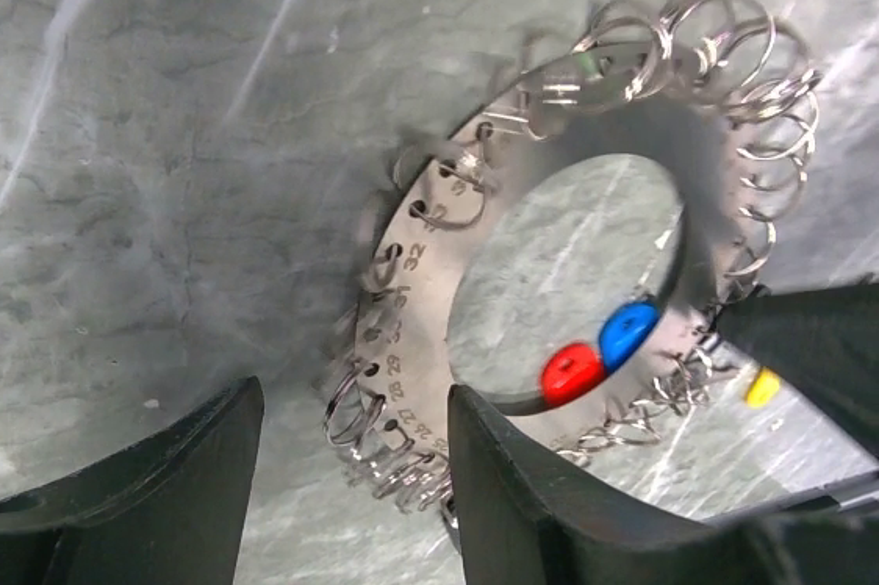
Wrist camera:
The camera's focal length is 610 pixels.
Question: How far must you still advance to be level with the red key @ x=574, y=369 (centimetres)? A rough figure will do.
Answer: 4 cm.

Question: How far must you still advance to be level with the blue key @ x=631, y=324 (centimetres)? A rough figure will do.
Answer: 5 cm.

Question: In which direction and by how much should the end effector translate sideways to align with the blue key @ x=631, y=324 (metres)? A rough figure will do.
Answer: Right by 0.09 m.

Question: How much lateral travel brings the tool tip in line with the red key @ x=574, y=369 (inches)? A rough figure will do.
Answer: Right by 3 in.

